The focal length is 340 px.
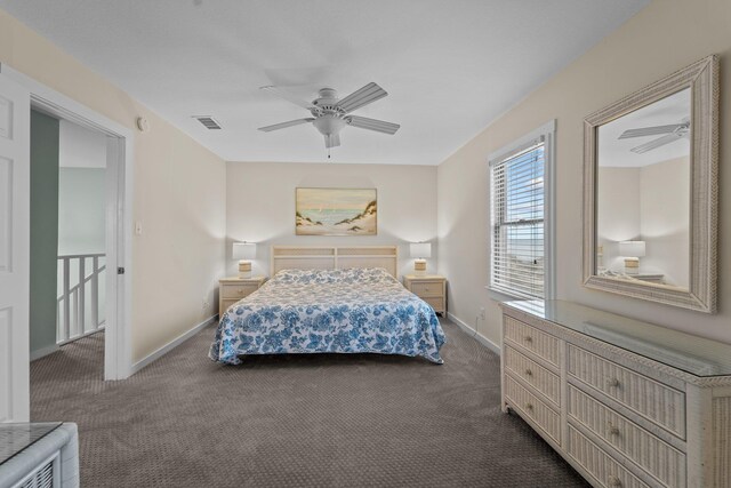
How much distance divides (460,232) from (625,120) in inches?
107

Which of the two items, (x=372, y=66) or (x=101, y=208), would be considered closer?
(x=372, y=66)

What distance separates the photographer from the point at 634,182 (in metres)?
1.90

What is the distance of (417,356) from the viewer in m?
3.52

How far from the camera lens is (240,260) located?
534cm

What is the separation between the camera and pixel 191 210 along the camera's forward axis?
424 centimetres

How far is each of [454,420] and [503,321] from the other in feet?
2.50

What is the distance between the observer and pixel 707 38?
1.55 metres

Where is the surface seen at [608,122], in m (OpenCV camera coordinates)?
(1.52, -0.76, 2.10)

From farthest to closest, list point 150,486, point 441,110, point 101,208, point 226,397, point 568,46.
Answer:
point 101,208
point 441,110
point 226,397
point 568,46
point 150,486

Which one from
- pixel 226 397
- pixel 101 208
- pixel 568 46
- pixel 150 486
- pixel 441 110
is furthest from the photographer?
pixel 101 208

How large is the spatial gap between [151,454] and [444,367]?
2.40 m

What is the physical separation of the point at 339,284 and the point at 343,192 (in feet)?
5.24

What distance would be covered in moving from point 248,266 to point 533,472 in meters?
4.49

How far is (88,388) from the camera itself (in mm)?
2809

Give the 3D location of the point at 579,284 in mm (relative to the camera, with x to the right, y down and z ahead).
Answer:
(1507, 281, 2357)

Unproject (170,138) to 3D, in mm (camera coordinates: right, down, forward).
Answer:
(-2158, -1165, 3713)

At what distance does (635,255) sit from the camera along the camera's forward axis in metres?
1.88

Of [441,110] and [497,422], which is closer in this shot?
[497,422]

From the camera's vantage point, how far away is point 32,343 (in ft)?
11.4

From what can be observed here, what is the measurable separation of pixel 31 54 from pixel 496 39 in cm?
294

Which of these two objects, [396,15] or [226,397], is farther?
[226,397]

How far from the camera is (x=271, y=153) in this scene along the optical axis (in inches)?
194
